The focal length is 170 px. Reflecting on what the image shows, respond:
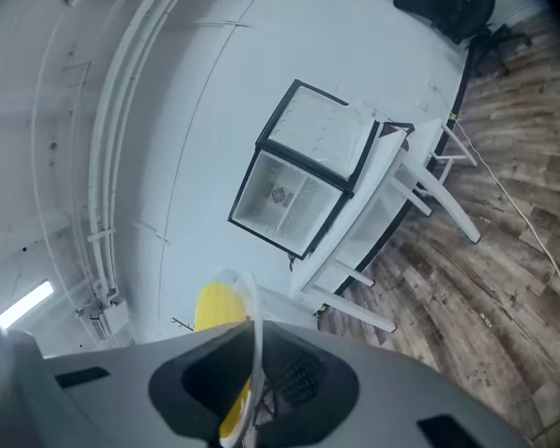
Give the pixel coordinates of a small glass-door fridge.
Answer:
[303, 171]

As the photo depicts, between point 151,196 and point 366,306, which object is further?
point 151,196

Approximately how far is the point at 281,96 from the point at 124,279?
3529 mm

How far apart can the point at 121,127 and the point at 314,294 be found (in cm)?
241.6

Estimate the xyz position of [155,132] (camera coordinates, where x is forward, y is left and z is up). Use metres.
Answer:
(1.394, 1.292, 1.021)

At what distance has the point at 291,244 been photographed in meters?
0.910

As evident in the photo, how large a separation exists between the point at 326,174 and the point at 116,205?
2.637 m

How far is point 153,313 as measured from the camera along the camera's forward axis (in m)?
2.298

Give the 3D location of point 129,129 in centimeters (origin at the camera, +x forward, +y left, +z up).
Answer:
(138.0, 172.9, 118.5)

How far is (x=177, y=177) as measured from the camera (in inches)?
60.06

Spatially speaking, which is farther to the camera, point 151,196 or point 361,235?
point 151,196

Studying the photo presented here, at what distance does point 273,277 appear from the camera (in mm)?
1714

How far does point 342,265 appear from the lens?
128.8 cm

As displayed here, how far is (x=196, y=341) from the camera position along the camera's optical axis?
0.063 m

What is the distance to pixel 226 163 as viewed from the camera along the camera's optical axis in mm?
1441

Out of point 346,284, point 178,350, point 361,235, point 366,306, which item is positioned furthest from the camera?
point 346,284

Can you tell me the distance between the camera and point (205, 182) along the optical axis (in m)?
1.514

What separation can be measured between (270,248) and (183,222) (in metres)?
1.014
